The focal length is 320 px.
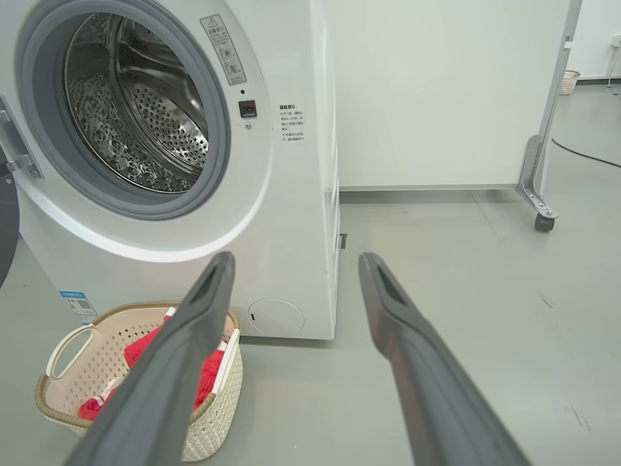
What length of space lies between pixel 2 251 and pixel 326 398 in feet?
1.888

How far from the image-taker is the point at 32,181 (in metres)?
0.507

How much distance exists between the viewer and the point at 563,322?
665mm

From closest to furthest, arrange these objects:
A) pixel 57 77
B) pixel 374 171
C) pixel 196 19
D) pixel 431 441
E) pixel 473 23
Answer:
pixel 431 441 → pixel 196 19 → pixel 57 77 → pixel 473 23 → pixel 374 171

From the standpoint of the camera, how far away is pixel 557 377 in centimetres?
56.0

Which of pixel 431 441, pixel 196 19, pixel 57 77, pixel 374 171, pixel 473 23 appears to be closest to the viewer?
pixel 431 441

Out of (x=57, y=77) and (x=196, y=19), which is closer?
(x=196, y=19)

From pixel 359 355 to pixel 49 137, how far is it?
65.8cm

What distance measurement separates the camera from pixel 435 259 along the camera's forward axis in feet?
2.885

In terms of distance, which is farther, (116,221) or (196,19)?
(116,221)

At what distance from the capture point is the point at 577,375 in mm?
561

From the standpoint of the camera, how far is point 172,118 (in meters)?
0.817

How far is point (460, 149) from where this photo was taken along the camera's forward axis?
1.010m

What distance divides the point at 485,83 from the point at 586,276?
0.553m

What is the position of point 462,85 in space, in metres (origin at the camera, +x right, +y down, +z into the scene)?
(0.408, -0.398, 0.916)

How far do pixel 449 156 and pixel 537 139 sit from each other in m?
0.235

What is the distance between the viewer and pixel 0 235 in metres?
0.435

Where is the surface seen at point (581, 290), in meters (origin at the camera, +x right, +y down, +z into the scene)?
(0.609, 0.131, 0.740)

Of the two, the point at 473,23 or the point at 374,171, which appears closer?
the point at 473,23

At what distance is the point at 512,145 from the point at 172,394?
115.1 centimetres

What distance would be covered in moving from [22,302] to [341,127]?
41.95 inches

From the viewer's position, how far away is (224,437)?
469mm

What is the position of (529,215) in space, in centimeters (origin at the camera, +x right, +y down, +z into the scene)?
(68.2, -5.3, 104.5)
